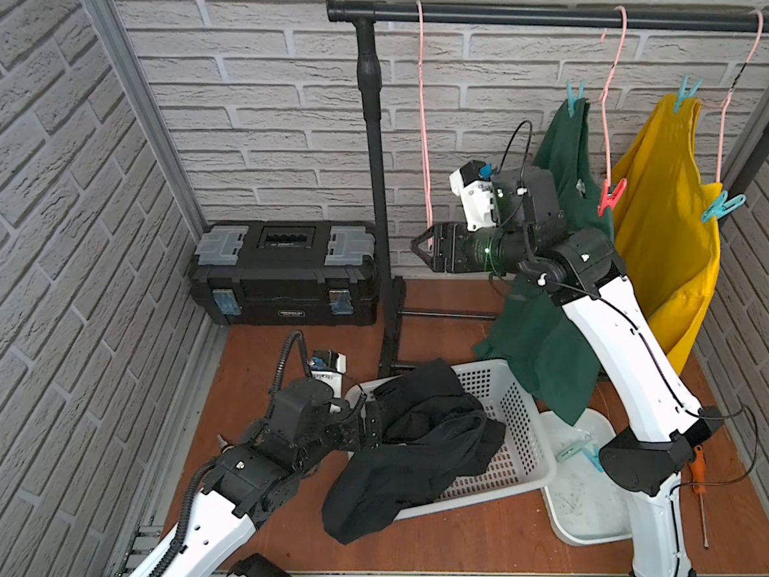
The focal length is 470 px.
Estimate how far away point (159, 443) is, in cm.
98.7
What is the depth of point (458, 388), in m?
0.948
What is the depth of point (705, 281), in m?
0.582
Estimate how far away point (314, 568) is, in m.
0.804
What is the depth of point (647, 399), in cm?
50.0
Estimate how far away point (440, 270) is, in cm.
63.8
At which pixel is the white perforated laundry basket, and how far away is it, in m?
(521, 458), 0.903 m
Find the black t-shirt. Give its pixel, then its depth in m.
(432, 433), 0.777 m
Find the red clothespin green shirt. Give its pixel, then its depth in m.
(611, 200), 0.570 m
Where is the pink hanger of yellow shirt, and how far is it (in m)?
(723, 107), 0.613 m
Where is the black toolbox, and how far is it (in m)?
(250, 273), 1.006 m
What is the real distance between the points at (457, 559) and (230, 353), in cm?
67.6
